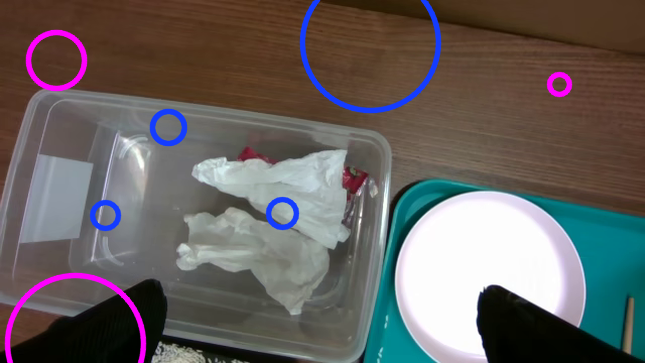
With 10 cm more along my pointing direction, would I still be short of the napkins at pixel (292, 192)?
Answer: Yes.
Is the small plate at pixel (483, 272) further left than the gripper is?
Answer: No.
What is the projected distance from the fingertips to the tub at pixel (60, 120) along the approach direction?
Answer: Roughly 23.3 cm ahead of the tips.
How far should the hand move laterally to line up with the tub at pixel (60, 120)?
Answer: Close to 25.1 cm to the left.
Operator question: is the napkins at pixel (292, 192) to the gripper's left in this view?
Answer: Yes.
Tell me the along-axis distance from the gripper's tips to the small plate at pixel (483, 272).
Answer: 19.6 cm in the pointing direction.
